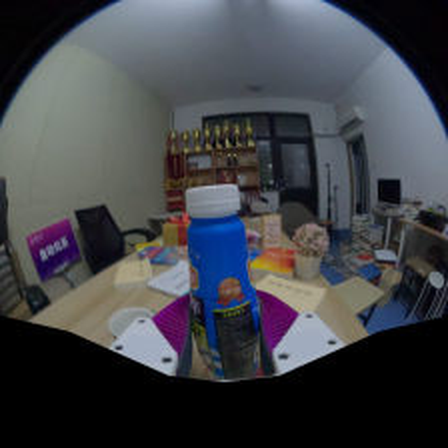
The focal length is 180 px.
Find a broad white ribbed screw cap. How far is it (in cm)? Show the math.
Location: (213, 201)
Endpoints: (212, 185), (212, 217)
Apparent span = 217 - 185 = 32 px
True span ≈ 1.8 cm
Distance = focal length · true span / apparent span = 180 · 1.8 / 32 = 10.1 cm
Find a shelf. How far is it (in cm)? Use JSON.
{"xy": [217, 169], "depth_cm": 325.8}
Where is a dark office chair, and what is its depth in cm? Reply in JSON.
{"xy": [99, 233], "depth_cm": 130.3}
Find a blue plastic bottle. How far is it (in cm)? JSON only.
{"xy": [221, 281], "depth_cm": 9.6}
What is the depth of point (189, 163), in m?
3.351
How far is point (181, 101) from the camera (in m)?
2.932
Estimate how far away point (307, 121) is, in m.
2.971
